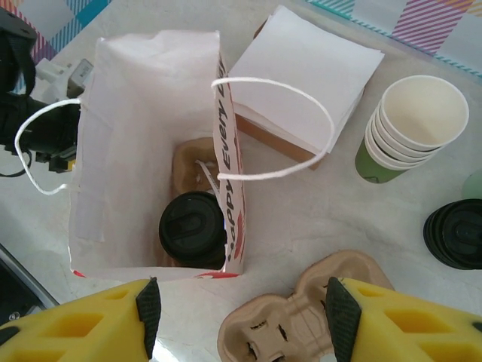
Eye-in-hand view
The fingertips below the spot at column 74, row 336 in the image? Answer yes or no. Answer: No
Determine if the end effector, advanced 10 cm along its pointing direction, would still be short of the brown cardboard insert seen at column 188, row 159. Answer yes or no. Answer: Yes
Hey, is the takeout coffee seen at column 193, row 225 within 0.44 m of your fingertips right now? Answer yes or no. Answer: Yes
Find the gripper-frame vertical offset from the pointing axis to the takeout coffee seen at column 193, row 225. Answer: 12.7 cm down
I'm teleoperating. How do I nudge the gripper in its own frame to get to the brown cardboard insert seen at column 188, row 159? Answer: 7.7 cm to the left, then 9.4 cm down, then 34.6 cm forward
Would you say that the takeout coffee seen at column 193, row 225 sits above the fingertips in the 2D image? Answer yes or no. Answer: Yes
